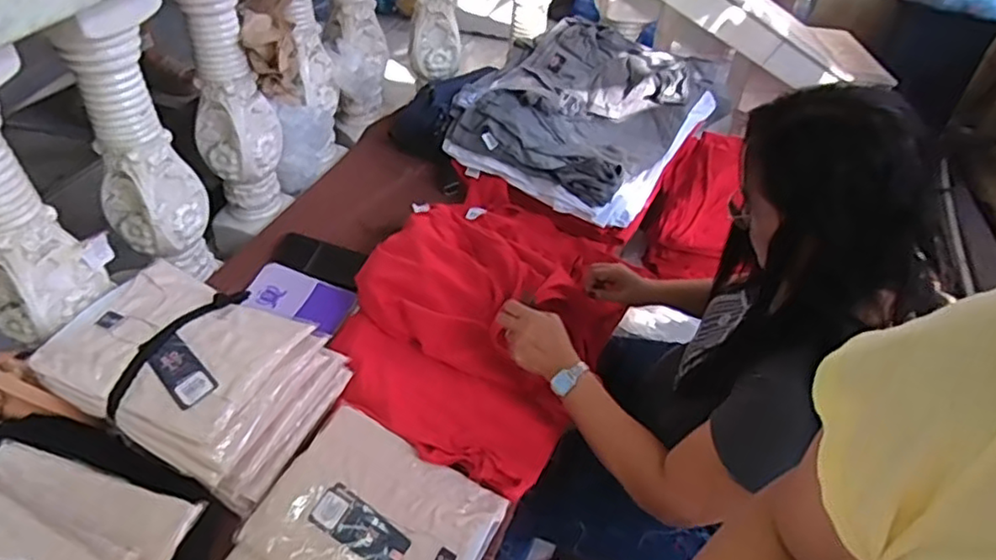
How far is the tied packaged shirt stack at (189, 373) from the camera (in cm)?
84.3
